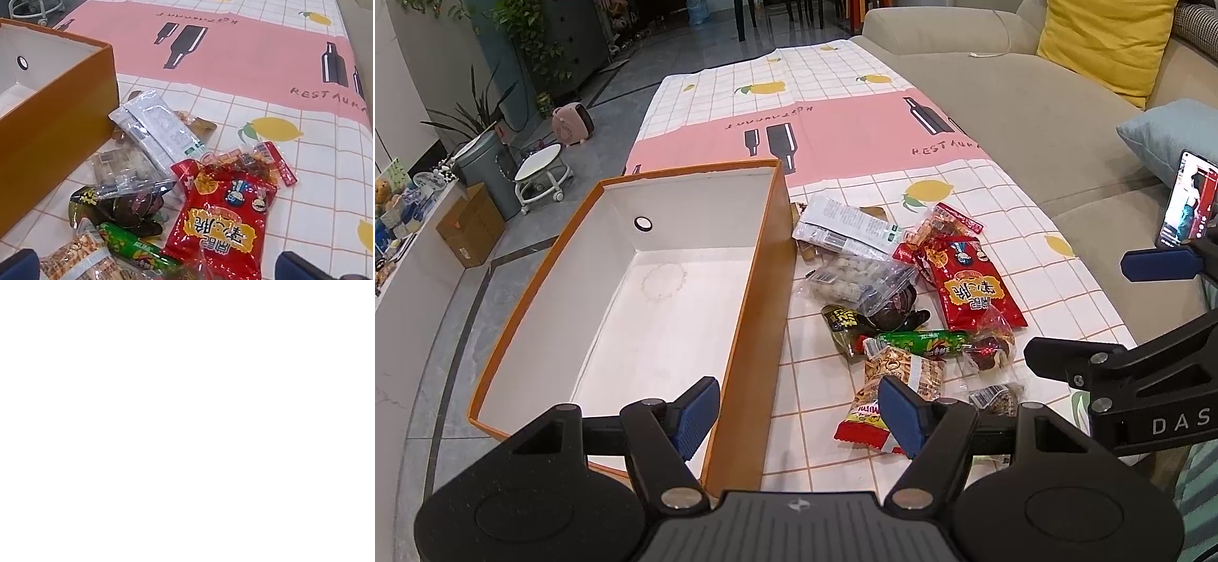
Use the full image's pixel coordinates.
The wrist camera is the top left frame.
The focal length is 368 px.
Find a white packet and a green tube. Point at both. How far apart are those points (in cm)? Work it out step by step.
White packet: pixel (160, 125), depth ≈ 40.1 cm
Green tube: pixel (138, 248), depth ≈ 30.3 cm
Offset in the image plane ≈ 11.4 cm
Depth offset = 40.1 − 30.3 = 9.8 cm
Straight-line distance = √(offset in the image plane² + depth offset²) = √(11.4² + 9.8²) = 15.0 cm
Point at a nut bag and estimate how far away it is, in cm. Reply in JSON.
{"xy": [81, 277], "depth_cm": 26.5}
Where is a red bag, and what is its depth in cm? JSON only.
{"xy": [226, 228], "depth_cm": 31.1}
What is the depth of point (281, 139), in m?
0.43
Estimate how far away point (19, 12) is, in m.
1.63
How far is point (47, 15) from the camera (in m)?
1.64
